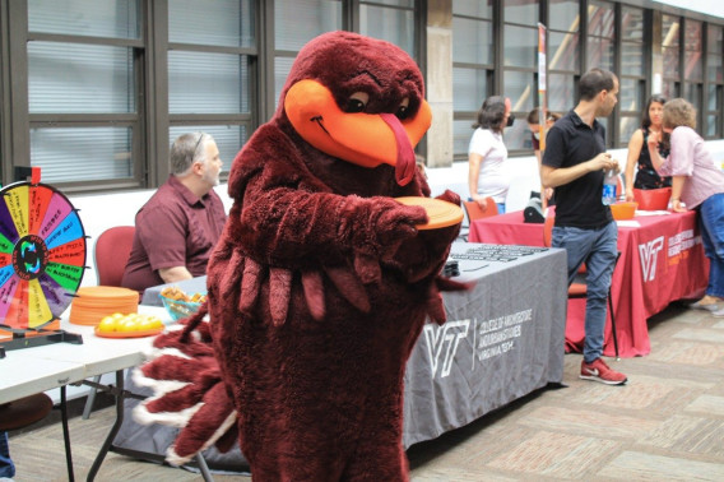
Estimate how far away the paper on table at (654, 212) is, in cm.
748.0
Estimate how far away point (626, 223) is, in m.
6.559
